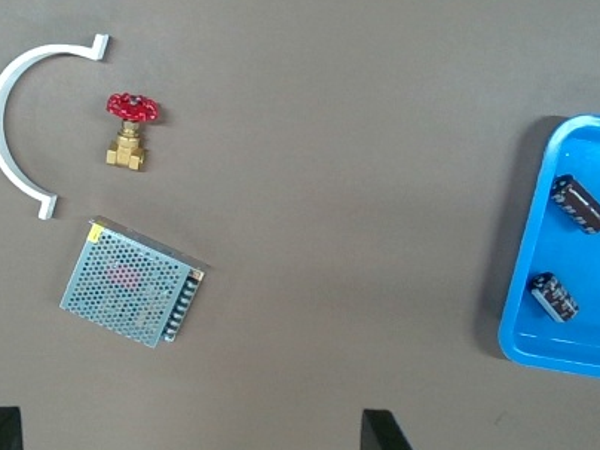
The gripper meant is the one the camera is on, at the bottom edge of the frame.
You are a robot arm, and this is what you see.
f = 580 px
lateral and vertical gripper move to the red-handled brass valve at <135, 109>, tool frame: 7.9 centimetres left, 13.8 centimetres up
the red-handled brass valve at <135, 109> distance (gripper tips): 43.8 centimetres
